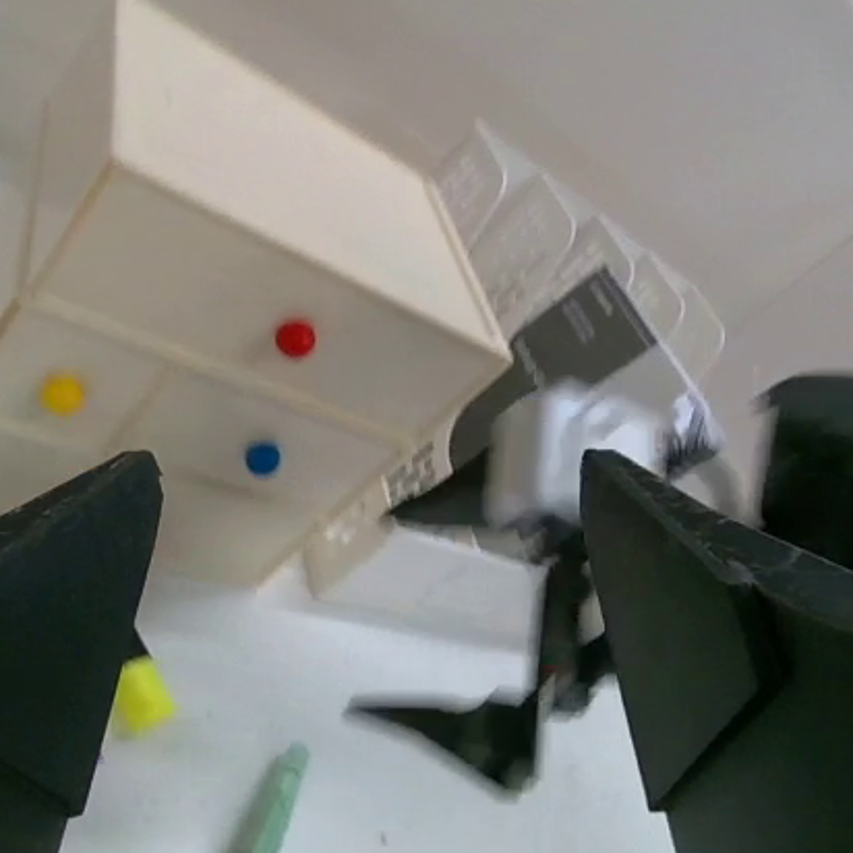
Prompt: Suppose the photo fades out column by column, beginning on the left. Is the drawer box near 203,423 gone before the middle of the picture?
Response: yes

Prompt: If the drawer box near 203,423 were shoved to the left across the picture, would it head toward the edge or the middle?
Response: the edge

